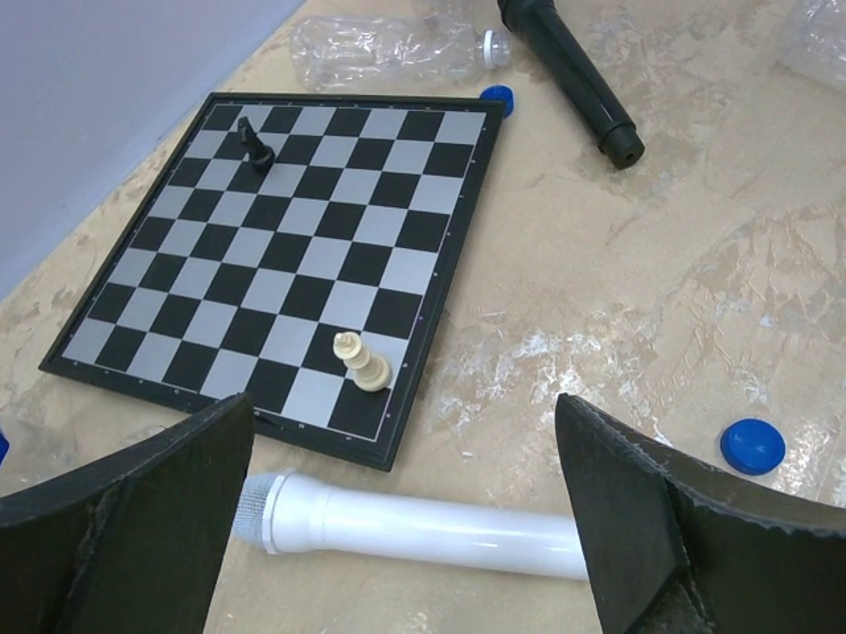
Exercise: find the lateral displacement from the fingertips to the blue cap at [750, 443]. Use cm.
right 18.6 cm
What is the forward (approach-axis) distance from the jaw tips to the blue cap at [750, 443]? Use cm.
5.7 cm
